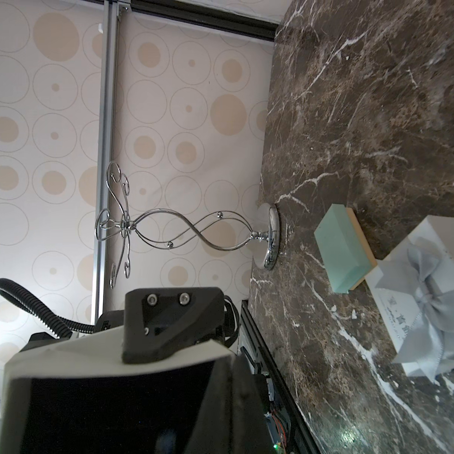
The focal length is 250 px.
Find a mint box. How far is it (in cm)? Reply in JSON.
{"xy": [341, 251], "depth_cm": 27.0}
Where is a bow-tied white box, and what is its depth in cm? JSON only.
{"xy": [451, 295], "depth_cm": 14.7}
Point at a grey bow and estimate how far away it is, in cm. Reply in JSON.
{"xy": [428, 291], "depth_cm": 15.9}
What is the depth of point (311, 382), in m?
0.368
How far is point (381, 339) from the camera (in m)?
0.246
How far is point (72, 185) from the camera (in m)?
0.681
